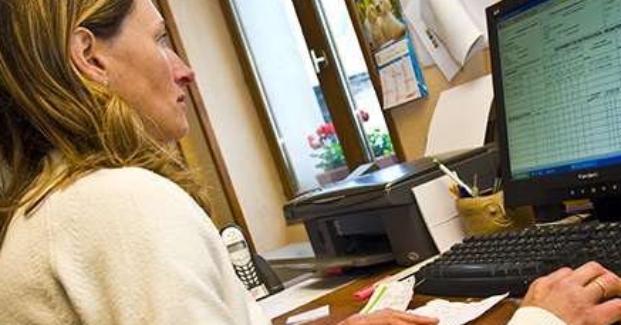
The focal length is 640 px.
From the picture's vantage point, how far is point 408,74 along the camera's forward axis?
170cm

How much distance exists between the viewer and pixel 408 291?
39.7 inches

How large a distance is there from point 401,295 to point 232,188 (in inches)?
77.2

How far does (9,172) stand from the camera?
836mm

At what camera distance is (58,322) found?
62cm

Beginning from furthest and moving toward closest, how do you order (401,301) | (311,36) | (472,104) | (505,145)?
(311,36) > (472,104) > (505,145) > (401,301)

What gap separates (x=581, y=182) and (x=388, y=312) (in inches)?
15.2

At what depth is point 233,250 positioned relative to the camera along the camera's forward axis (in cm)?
165

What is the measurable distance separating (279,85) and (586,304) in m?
2.27

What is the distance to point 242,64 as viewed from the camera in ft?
9.61

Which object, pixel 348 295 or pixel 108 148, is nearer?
pixel 108 148

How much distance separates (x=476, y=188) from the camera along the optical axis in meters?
1.28

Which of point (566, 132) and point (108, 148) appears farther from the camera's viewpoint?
point (566, 132)

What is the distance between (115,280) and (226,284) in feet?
0.40

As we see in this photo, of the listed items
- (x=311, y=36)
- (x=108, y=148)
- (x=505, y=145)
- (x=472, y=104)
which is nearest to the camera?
(x=108, y=148)

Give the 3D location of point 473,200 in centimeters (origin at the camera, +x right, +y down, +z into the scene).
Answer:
(31, 7, 120)

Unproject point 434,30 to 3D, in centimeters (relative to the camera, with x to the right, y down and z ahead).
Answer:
(31, -32, 156)

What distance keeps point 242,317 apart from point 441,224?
0.63 meters

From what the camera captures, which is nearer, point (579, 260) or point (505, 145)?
point (579, 260)

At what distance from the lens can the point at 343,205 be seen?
1.34 metres

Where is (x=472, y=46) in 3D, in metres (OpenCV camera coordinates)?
(0.37, -0.27, 1.45)

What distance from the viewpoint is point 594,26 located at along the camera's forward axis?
0.95m

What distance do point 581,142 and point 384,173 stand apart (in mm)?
510
